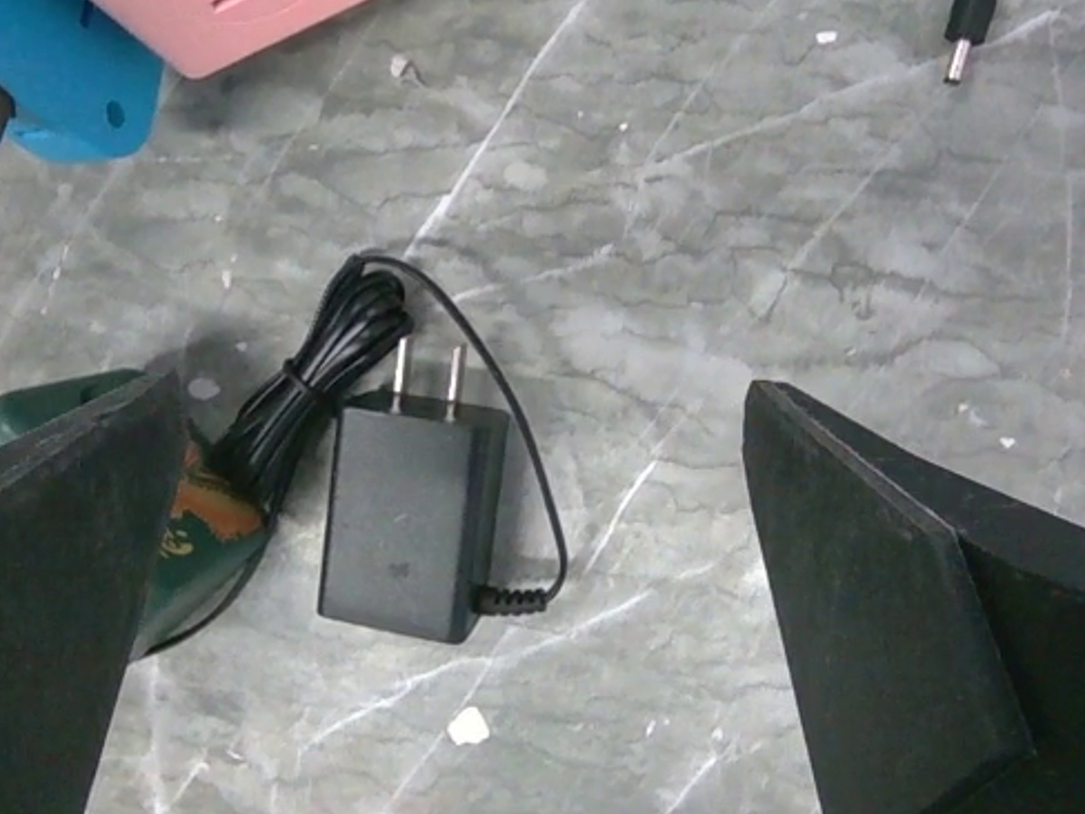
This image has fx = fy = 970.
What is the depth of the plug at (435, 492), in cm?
21.5
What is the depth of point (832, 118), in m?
0.21
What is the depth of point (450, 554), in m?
0.21
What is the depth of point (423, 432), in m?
0.21
